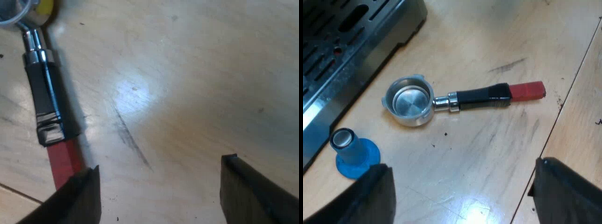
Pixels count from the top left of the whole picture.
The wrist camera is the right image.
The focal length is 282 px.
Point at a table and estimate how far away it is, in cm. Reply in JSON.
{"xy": [489, 154], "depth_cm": 35.9}
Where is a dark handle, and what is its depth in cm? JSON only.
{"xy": [483, 96], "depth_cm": 37.1}
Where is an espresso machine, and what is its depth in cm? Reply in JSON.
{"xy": [344, 47], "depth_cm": 35.7}
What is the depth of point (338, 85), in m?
0.336
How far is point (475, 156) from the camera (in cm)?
35.7
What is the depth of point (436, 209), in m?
0.325
